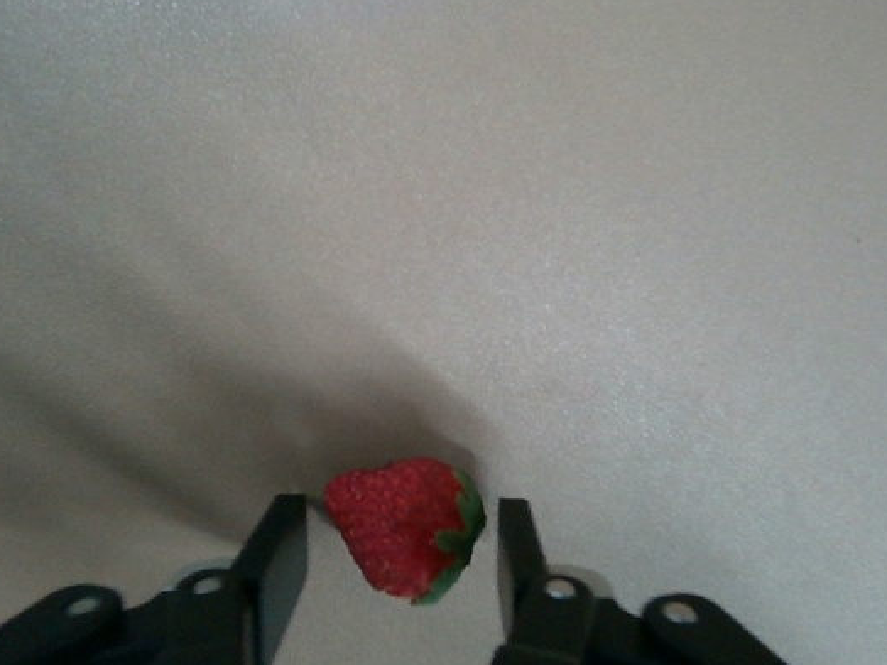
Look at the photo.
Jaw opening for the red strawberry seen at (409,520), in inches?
1.2 in
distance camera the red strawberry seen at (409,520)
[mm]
137 mm
